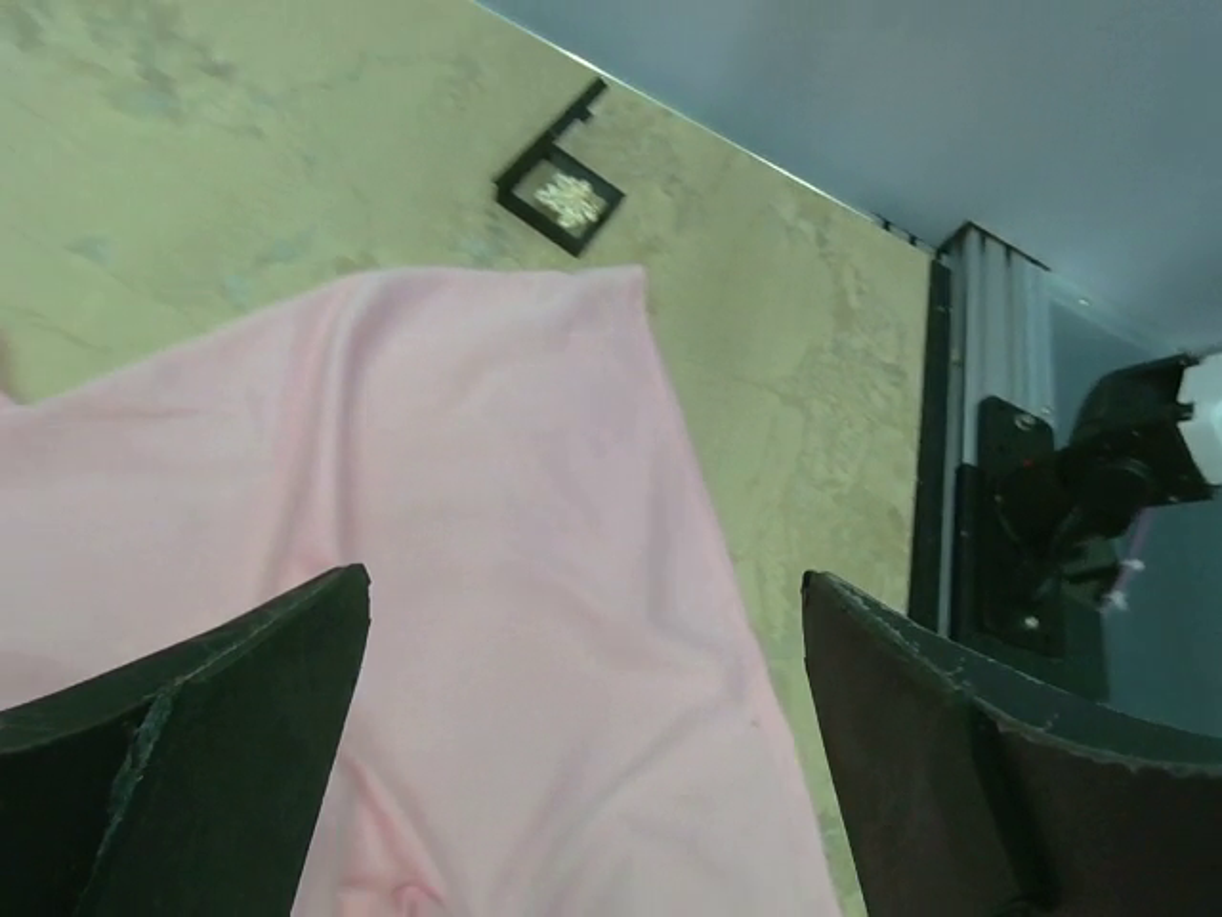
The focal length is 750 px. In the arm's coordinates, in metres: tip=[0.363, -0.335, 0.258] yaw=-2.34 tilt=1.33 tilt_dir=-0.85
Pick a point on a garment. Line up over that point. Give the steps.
Garment: pixel (566, 746)
Where the gripper would land: (443, 735)
Error right in the image ≈ 0.060 m
Error up in the image ≈ -0.002 m
Image right, in the arm's axes = (cos(yaw), sin(yaw)) = (cos(-2.34), sin(-2.34)) = (-0.696, -0.718)
Image up, in the arm's axes = (-sin(yaw), cos(yaw)) = (0.718, -0.696)
Move = error right × image right + error up × image up = 0.060 × (-0.696, -0.718) + (-0.002) × (0.718, -0.696) = (-0.043, -0.042) m
Goal = tip + move = (0.363, -0.335) + (-0.043, -0.042) = (0.320, -0.377) m
Length of the move = √((-0.043)² + (-0.042)²) = 0.060 m
Lined up to begin with (within 0.02 m)? 0.060 ≥ 0.02, so no
